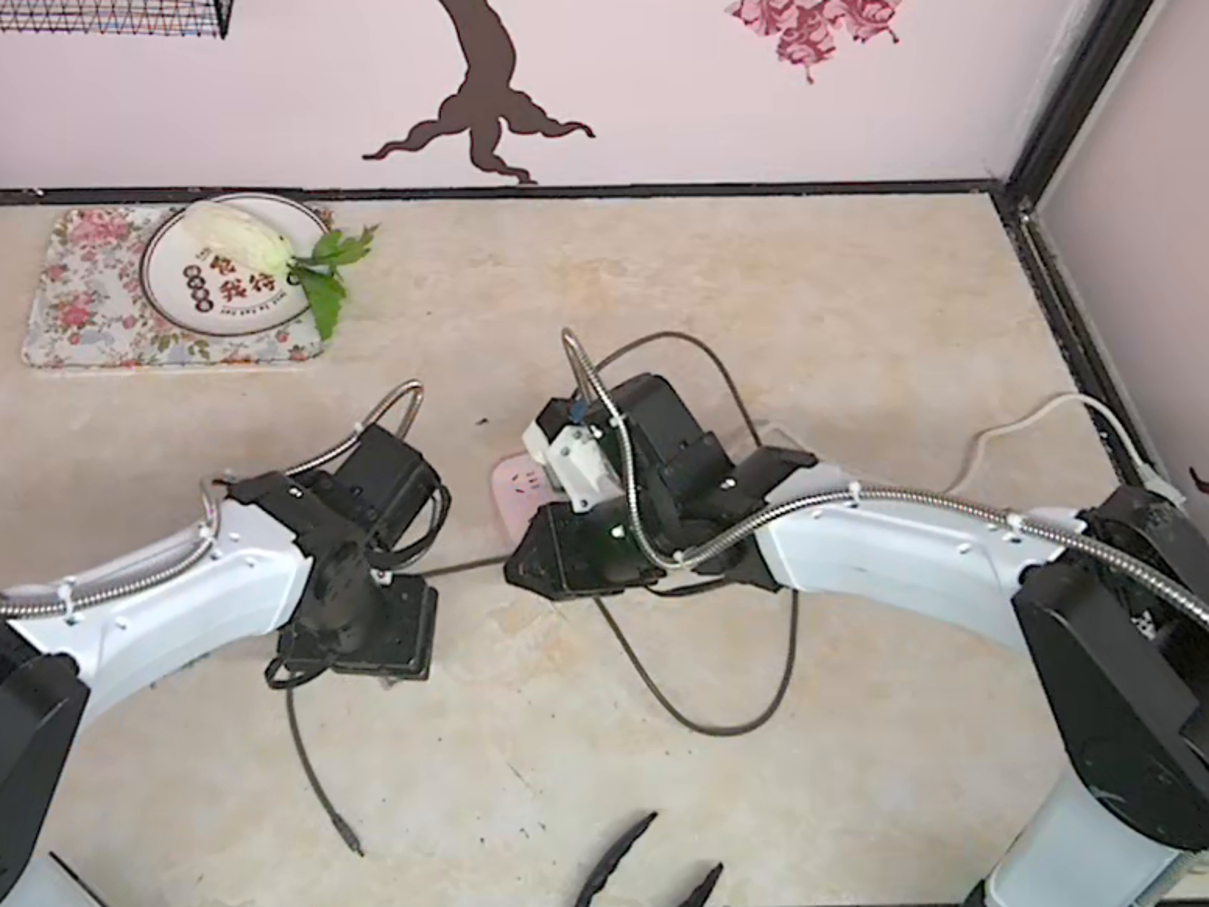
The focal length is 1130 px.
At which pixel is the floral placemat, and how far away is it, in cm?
(89, 307), 113.3 cm
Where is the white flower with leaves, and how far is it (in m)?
(250, 231), 1.126 m
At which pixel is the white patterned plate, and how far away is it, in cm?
(222, 265), 115.8 cm
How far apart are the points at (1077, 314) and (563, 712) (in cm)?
72.3
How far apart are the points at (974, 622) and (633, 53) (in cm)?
74.8
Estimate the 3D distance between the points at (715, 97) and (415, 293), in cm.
38.9
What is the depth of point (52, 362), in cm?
108.4
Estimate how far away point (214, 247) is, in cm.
115.5
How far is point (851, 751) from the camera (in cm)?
85.8
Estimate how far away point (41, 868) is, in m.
0.556
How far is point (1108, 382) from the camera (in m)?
1.137
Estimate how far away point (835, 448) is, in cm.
102.8
